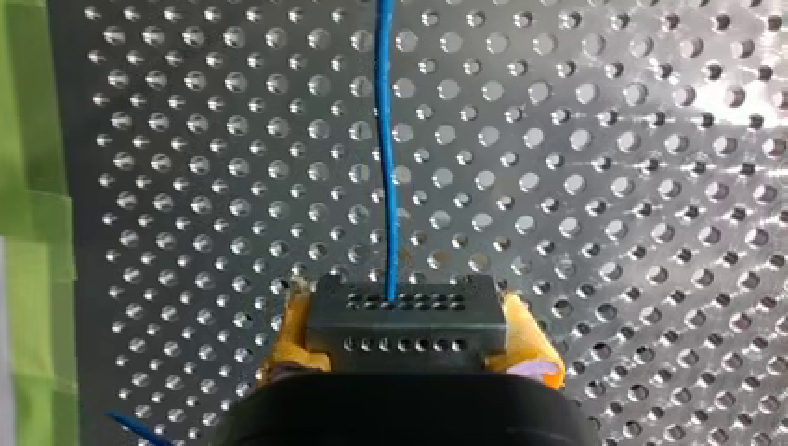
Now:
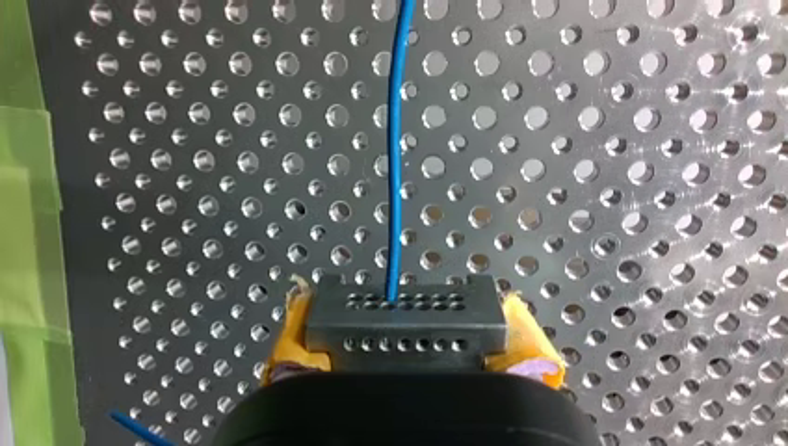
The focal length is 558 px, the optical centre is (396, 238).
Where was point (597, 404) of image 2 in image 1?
hidden
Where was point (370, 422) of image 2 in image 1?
on the gripper
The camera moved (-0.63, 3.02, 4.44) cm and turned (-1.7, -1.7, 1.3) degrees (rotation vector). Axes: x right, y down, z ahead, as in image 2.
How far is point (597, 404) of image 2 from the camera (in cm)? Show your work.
Match in image 1: hidden, so can't triangulate
Estimated depth ≈ 24.7 cm
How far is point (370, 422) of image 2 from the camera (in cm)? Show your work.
Match in image 1: it moves with the camera, so can't triangulate
Estimated depth ≈ 7.4 cm
